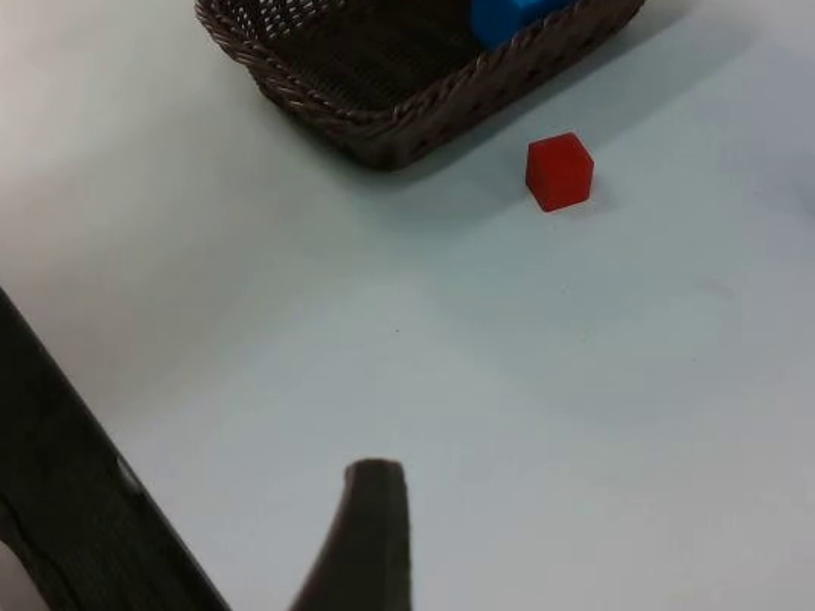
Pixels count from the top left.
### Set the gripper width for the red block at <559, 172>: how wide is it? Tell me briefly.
4.0 cm wide.

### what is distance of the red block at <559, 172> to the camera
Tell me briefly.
It's roughly 51.7 cm from the lens.

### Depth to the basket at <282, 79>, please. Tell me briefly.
Looks like 53.0 cm.

